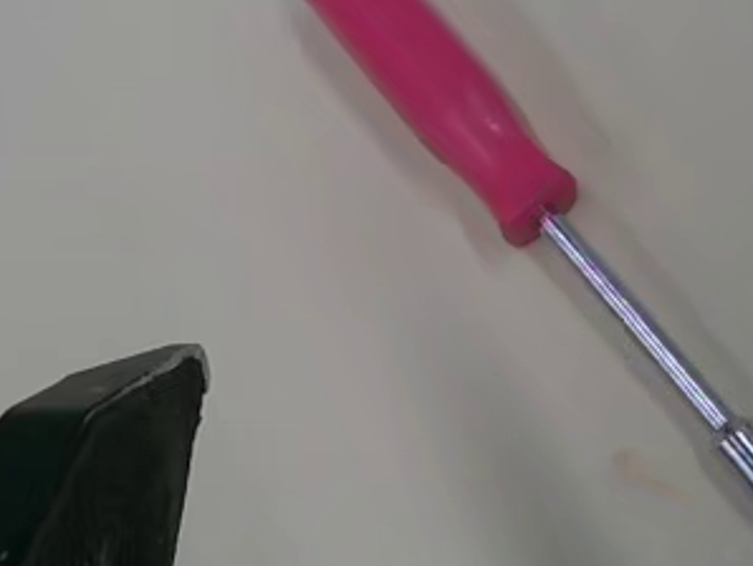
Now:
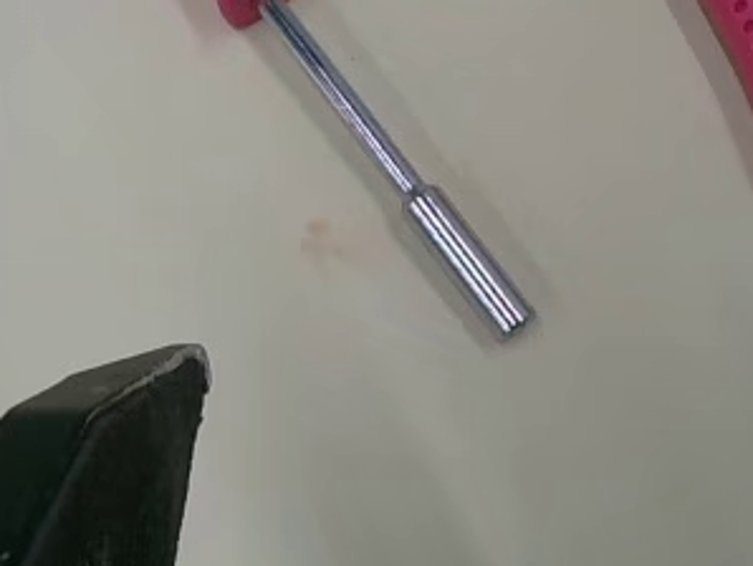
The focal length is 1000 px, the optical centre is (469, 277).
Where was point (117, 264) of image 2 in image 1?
[418, 504]
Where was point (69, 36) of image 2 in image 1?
[356, 265]
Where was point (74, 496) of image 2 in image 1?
on the gripper
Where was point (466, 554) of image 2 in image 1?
out of view
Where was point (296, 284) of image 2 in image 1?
[602, 526]
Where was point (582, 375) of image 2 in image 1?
out of view
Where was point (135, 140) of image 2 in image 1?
[427, 371]
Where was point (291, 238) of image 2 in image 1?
[593, 475]
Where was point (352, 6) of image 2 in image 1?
[639, 216]
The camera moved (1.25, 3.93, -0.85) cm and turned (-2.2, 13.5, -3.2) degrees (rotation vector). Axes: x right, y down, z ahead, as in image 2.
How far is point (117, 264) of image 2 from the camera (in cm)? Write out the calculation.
In image 1: (418, 504)
Lens distortion: small
With the camera's turn undone = (418, 504) rotated by (2.2, -13.5, 3.2) degrees = (164, 462)
Shift in y = 462 - 264 = 198 px
Pixels from centre = 462 - 277 = 185 px
Depth = (focal length × move down - pixels from centre × move ahead) / shift = (1000 × 3.93 - 185 × (-0.85)) / 198 = (3930 - (-157.25)) / 198 = 4087.25 / 198 = 20.6 cm
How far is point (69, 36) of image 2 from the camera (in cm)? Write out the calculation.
In image 1: (356, 265)
Lens distortion: small
With the camera's turn undone = (356, 265) rotated by (2.2, -13.5, 3.2) degrees = (108, 211)
Shift in y = 211 - 36 = 175 px
Pixels from centre = 211 - 277 = -66 px
Depth = (focal length × move down - pixels from centre × move ahead) / shift = (1000 × 3.93 - (-66) × (-0.85)) / 175 = (3930 - 56.1) / 175 = 3873.9 / 175 = 22.1 cm
